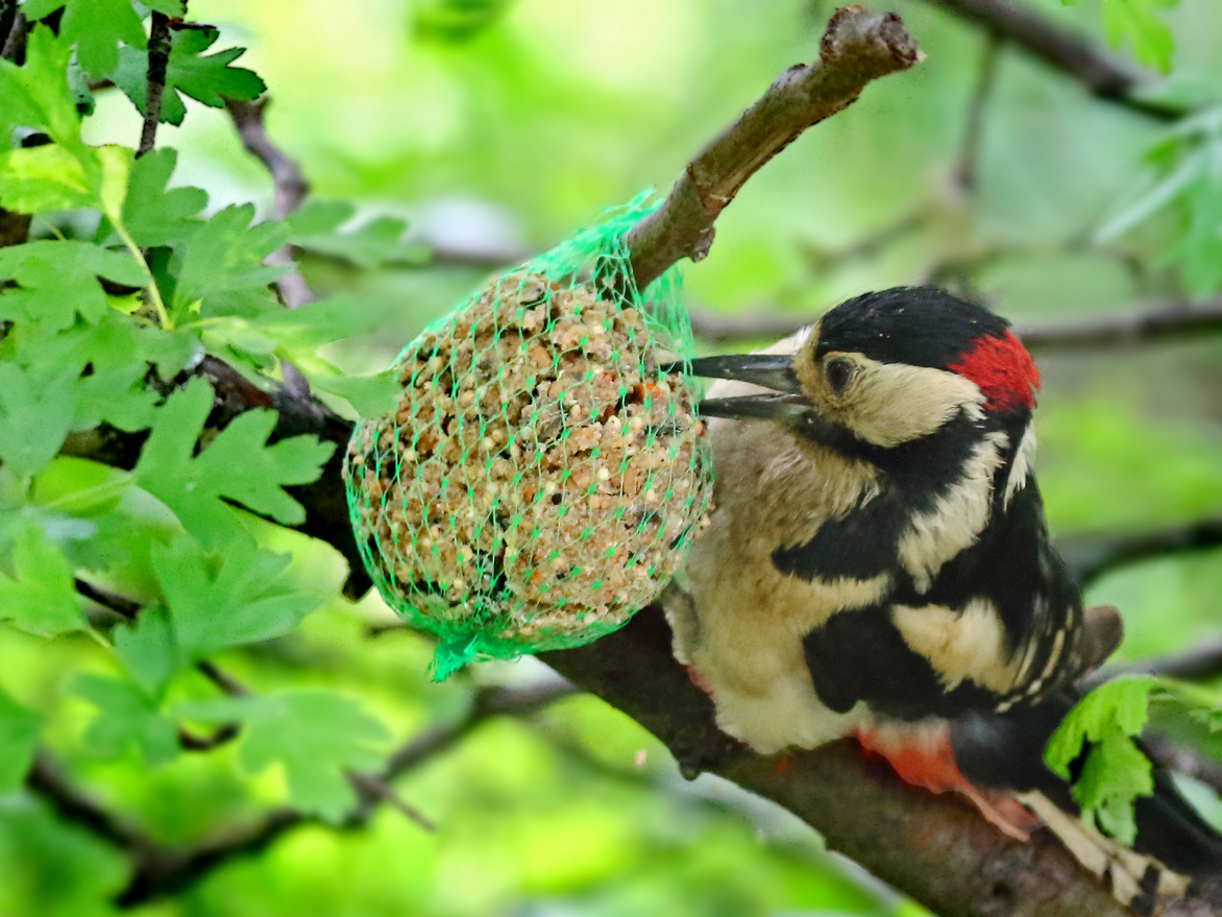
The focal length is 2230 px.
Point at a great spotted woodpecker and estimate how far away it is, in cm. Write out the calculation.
Position in the image: (908, 576)
Edge pixels: (766, 354), (1142, 911)
Apparent span = √((1142 − 766)² + (911 − 354)²) = 672 px
Actual span ≈ 12.7 cm
Depth = focal length × actual span / apparent span = 2230 × 12.7 / 672 = 42.1 cm
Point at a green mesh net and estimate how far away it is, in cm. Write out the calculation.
Position in the image: (537, 458)
Edge pixels: (435, 674), (649, 208)
Apparent span = √((649 − 435)² + (674 − 208)²) = 513 px
Actual span ≈ 9.1 cm
Depth = focal length × actual span / apparent span = 2230 × 9.1 / 513 = 39.6 cm
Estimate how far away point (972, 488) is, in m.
0.41
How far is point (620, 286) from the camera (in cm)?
41.6
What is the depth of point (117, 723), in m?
0.34
